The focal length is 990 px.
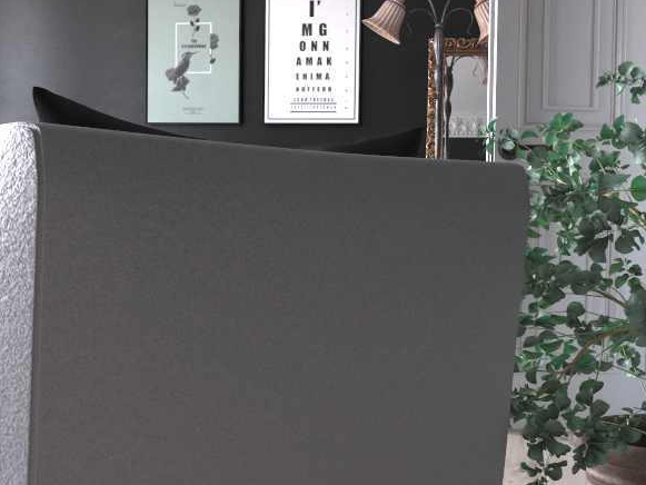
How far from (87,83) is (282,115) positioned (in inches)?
66.0

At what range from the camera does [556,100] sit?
3.44 metres

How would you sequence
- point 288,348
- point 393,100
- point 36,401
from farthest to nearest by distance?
1. point 393,100
2. point 288,348
3. point 36,401

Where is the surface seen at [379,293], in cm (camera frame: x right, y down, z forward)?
(7, 6, 116)

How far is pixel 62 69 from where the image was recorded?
8.29m

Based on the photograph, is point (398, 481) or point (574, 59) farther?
point (574, 59)

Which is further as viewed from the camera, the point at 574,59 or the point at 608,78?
the point at 574,59

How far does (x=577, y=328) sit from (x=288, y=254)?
28.6 inches

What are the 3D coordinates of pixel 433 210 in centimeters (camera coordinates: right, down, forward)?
(14, -4, 122)

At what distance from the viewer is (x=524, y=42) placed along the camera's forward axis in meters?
3.41

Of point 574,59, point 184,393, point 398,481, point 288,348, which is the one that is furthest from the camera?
point 574,59

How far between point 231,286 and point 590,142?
39.3 inches

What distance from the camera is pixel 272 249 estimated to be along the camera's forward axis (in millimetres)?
1062

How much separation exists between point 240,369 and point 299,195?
0.20 metres

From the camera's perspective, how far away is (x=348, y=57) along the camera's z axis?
25.6 feet

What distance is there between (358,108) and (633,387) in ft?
15.4

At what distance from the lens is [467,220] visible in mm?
1261

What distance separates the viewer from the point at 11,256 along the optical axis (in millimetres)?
942

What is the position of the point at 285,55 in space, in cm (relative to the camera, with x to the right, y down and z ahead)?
(-30, -148, 790)

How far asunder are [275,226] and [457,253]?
0.95ft

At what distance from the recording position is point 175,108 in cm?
808

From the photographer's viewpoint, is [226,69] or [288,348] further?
[226,69]

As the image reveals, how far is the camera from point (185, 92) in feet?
26.4
